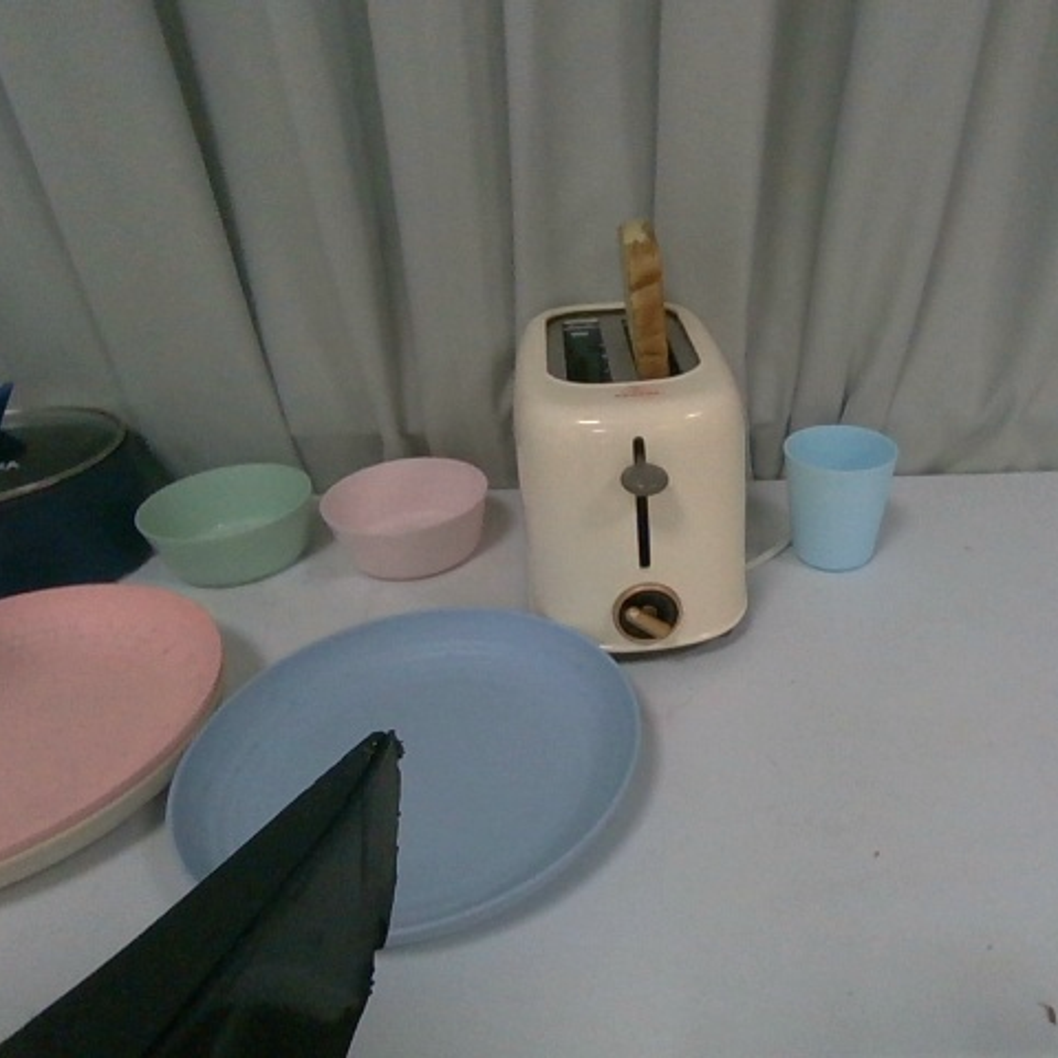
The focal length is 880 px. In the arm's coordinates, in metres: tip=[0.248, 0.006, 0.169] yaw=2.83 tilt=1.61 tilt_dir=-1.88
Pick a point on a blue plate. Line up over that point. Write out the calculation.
Blue plate: at (510, 710)
Spot straight below the gripper: below the picture
Offset right in the picture ≈ -0.096 m
Offset up in the picture ≈ 0.312 m
Picture right, in the arm's axes = (cos(yaw), sin(yaw)) = (cos(2.83), sin(2.83)) = (-0.952, 0.307)
Picture up, in the arm's axes = (-sin(yaw), cos(yaw)) = (-0.307, -0.952)
Move = offset right · picture right + offset up · picture up = -0.096 · (-0.952, 0.307) + 0.312 · (-0.307, -0.952) = (-0.004, -0.326) m
Target = tip + move = (0.248, 0.006) + (-0.004, -0.326) = (0.244, -0.320) m
Distance to move = √((-0.004)² + (-0.326)²) = 0.326 m
Lined up before the move (within 0.02 m)? 0.326 ≥ 0.02, so no
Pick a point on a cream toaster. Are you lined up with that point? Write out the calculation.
Cream toaster: at (633, 463)
Spot straight below the gripper: below the picture
Offset right in the picture ≈ -0.023 m
Offset up in the picture ≈ 0.353 m
Picture right, in the arm's axes = (cos(yaw), sin(yaw)) = (cos(2.83), sin(2.83)) = (-0.952, 0.307)
Picture up, in the arm's axes = (-sin(yaw), cos(yaw)) = (-0.307, -0.952)
Move = offset right · picture right + offset up · picture up = -0.023 · (-0.952, 0.307) + 0.353 · (-0.307, -0.952) = (-0.086, -0.343) m
Target = tip + move = (0.248, 0.006) + (-0.086, -0.343) = (0.162, -0.337) m
Distance to move = √((-0.086)² + (-0.343)²) = 0.354 m
Lined up (within 0.02 m)? 0.354 ≥ 0.02, so no
